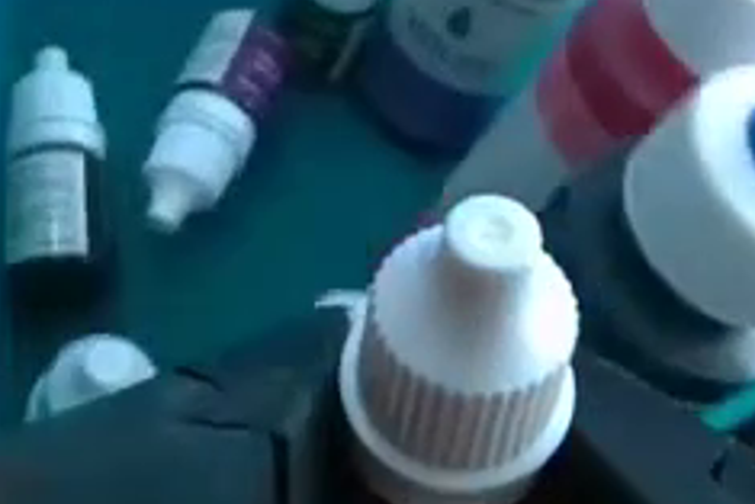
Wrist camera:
the small bottle @ (232,75) grip opening	16 mm
the small bottle @ (232,75) or the white cap @ (461,345) nearer camera	the white cap
